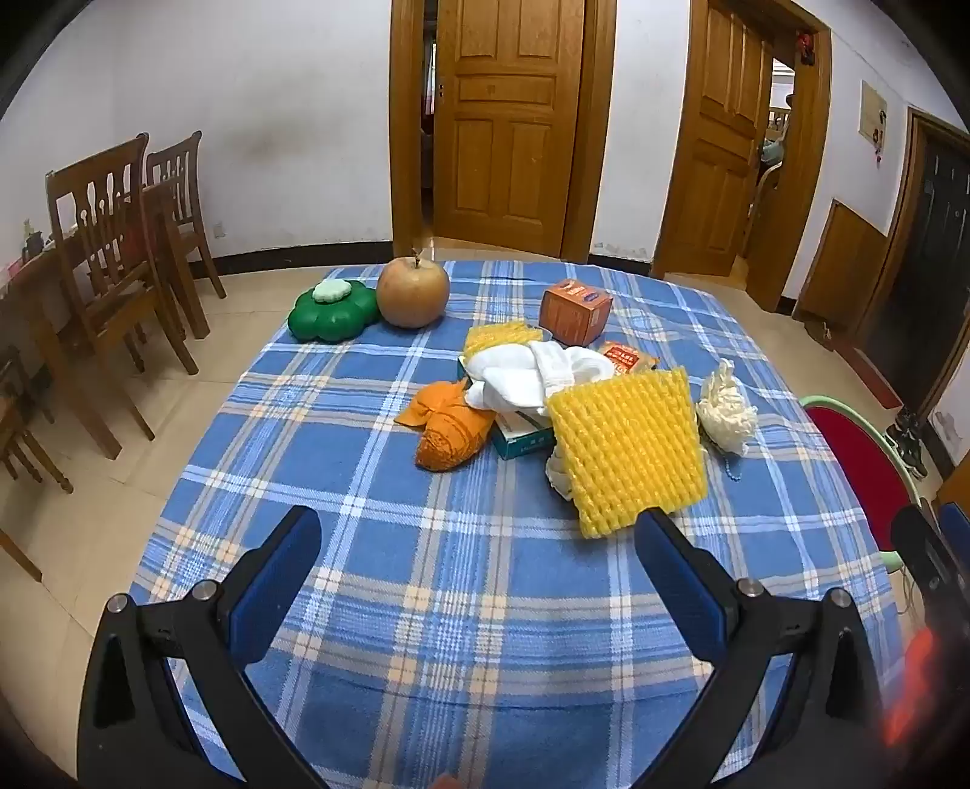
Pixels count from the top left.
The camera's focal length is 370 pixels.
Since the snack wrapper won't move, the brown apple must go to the right in the image to meet it.
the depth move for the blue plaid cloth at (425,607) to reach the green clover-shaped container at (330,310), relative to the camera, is farther
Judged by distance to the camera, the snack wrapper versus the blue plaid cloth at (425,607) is farther.
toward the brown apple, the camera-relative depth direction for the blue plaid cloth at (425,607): farther
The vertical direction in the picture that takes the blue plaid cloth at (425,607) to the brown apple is up.
